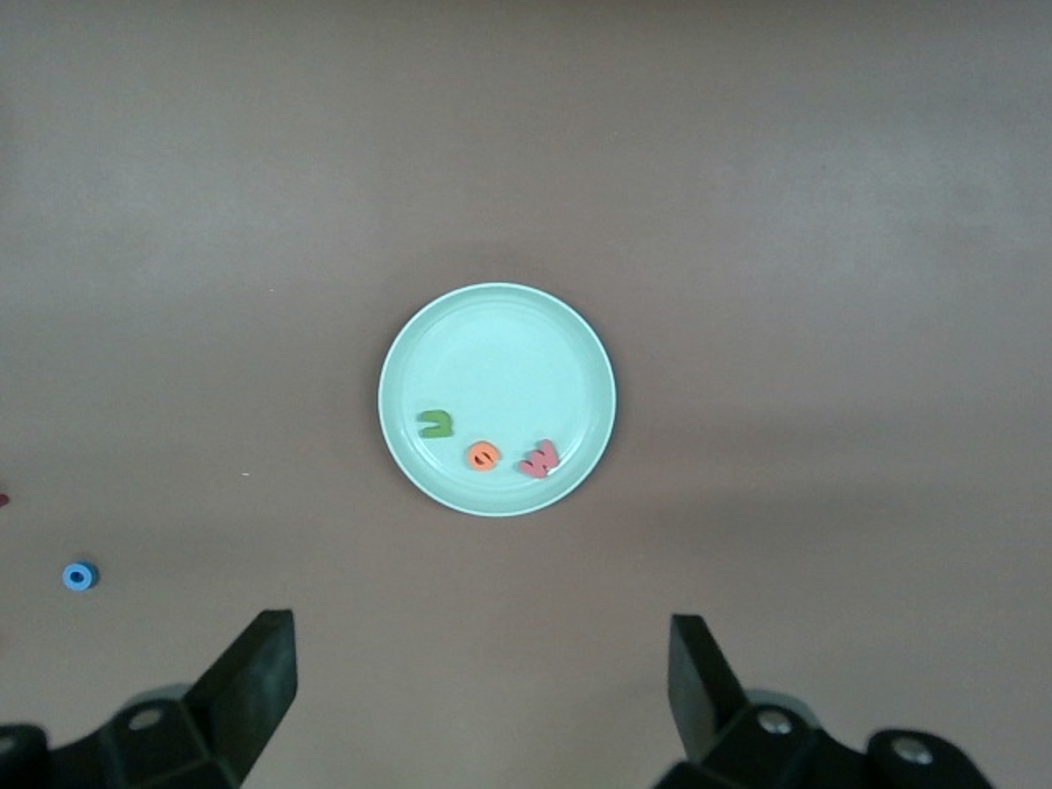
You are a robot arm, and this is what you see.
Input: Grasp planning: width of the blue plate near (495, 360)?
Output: 7.9 in
